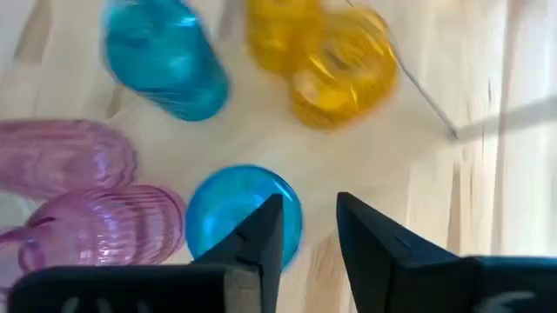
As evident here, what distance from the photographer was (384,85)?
0.166 meters

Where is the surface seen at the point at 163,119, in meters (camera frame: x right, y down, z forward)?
(-0.107, -0.032, 0.249)

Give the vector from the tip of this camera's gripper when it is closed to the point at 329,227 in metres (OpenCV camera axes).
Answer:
(0.028, 0.042, 0.131)

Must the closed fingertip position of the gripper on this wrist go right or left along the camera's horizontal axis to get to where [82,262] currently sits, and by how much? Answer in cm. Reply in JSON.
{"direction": "left", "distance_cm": 11.4}

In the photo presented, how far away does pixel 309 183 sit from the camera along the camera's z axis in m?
0.244

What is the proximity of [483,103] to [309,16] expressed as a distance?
237 mm

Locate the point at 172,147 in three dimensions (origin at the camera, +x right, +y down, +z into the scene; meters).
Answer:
(-0.097, -0.008, 0.247)

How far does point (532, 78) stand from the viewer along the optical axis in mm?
300

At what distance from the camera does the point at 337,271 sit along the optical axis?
0.280 m

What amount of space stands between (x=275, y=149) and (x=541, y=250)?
0.287 metres

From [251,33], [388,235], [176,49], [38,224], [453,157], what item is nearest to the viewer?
[388,235]

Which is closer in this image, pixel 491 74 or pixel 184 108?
pixel 184 108

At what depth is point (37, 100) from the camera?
0.297 metres

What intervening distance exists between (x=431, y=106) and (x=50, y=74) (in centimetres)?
38.9

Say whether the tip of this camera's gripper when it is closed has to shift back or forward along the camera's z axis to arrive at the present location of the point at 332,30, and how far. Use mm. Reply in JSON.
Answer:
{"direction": "forward", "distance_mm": 46}

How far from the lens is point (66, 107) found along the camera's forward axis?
29.6 centimetres

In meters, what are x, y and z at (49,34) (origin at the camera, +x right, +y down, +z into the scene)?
(-0.256, -0.133, 0.305)

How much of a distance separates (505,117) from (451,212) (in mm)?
117

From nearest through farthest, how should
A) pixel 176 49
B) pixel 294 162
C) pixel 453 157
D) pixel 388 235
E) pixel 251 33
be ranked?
pixel 388 235 < pixel 176 49 < pixel 251 33 < pixel 294 162 < pixel 453 157

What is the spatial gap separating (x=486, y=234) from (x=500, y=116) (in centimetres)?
12.4

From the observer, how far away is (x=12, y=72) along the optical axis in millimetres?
300

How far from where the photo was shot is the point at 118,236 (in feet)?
0.517

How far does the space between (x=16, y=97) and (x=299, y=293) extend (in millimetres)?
360

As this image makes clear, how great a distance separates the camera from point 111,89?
0.979ft

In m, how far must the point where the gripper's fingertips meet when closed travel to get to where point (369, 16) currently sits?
0.113

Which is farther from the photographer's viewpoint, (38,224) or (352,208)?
(38,224)

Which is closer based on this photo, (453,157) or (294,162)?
(294,162)
